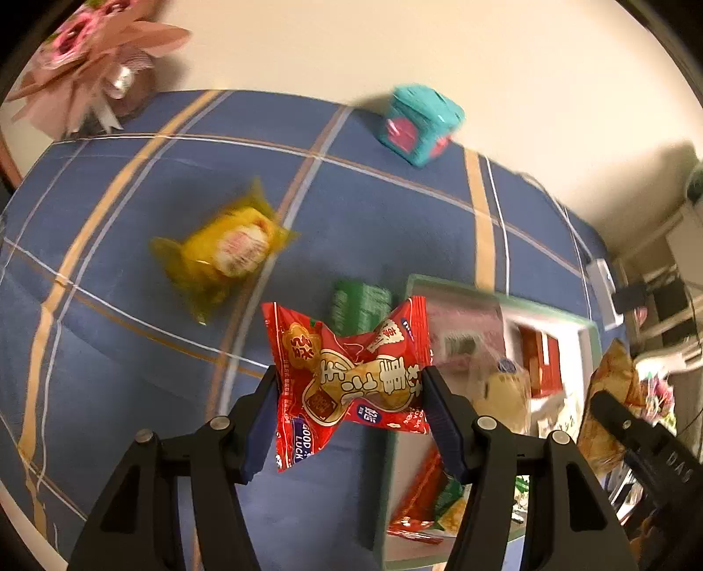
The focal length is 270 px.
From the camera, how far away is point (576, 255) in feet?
1.107

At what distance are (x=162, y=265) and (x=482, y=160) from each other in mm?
458

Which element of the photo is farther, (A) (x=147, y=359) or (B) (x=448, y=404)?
(A) (x=147, y=359)

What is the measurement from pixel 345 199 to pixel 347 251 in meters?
0.063

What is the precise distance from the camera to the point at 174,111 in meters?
0.275

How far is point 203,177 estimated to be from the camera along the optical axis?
23.6 centimetres

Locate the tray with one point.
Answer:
(591,334)

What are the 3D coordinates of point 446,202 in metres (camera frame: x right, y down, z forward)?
(0.113, -0.117, 0.289)

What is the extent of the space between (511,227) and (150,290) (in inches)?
16.29

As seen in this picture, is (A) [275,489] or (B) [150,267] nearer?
(A) [275,489]

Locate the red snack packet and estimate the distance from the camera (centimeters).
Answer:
(352, 378), 9.5 centimeters

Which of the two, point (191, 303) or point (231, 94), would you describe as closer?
point (191, 303)

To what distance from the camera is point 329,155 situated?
0.917 feet

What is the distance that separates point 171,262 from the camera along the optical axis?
0.168 m

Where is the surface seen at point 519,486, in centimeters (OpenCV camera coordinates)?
(15.1, 16.5, 16.3)

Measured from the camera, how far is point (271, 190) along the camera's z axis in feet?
0.799

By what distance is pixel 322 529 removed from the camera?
0.147 m

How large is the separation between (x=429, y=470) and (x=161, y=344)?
231 millimetres

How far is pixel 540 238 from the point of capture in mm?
318
